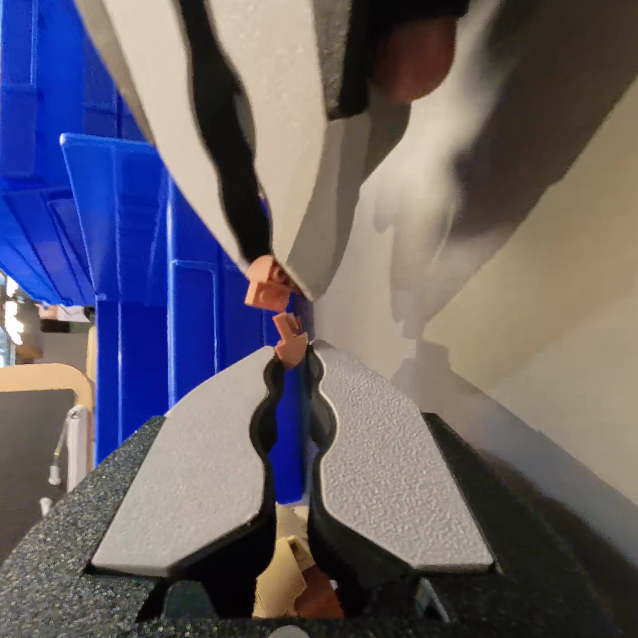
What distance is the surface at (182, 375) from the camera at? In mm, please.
195
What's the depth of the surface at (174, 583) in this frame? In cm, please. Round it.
5
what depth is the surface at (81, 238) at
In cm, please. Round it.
35
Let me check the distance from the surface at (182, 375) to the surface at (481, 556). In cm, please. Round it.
16
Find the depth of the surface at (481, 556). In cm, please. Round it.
6
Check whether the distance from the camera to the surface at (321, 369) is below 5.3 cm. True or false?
false
